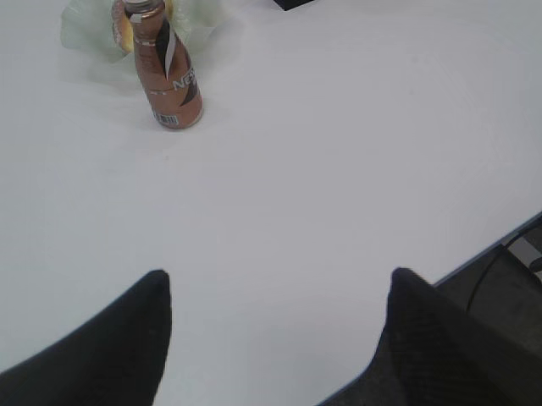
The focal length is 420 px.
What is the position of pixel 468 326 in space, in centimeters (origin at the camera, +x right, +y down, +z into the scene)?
(4.0, 2.8, 8.6)

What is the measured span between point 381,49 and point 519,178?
23.6cm

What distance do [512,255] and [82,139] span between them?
1273 mm

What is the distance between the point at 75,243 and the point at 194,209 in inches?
4.53

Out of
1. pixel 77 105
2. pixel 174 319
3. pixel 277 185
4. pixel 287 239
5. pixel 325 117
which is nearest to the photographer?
pixel 174 319

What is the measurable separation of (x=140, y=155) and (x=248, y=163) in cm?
12.2

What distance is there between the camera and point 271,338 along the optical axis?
13.10 inches

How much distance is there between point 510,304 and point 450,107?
3.199 ft

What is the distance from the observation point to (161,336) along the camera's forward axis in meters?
0.110

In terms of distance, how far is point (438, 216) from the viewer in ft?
1.263

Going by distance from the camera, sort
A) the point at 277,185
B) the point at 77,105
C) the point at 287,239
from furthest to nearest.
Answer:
the point at 77,105 → the point at 277,185 → the point at 287,239

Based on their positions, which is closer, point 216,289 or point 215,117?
point 216,289

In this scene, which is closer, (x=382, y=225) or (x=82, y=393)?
(x=82, y=393)

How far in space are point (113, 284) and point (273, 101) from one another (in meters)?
0.267

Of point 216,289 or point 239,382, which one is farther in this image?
point 216,289

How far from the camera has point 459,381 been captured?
0.257ft

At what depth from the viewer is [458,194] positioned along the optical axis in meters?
0.397

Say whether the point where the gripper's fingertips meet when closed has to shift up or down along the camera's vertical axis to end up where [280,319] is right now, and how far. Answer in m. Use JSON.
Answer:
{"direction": "down", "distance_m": 0.075}

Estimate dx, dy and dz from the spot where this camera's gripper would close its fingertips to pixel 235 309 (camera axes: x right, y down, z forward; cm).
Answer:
(-3.3, 6.9, 22.8)

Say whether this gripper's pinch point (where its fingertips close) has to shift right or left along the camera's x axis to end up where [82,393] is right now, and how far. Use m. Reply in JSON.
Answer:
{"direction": "left", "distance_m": 0.033}

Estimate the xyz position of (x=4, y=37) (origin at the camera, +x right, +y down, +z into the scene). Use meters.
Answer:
(-0.395, -0.225, 0.622)

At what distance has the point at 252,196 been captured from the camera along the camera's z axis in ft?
1.360

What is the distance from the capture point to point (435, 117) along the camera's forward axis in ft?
1.504

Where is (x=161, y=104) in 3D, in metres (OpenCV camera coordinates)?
(-0.117, -0.090, 0.445)

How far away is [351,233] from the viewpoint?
0.382m

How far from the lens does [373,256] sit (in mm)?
366

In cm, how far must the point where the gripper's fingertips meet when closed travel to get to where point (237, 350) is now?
23.1
